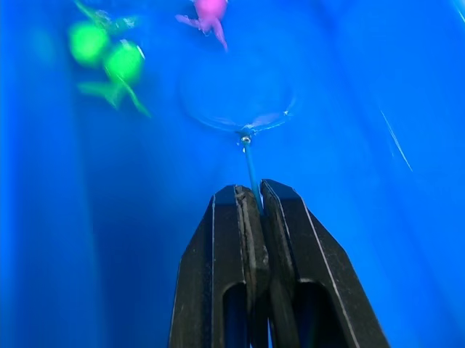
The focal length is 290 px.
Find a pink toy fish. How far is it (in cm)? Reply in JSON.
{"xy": [211, 10], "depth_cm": 17.2}
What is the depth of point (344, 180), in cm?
17.1
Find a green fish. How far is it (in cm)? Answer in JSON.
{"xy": [123, 63], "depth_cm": 14.8}
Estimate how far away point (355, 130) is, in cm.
18.2
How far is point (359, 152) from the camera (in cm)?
17.8
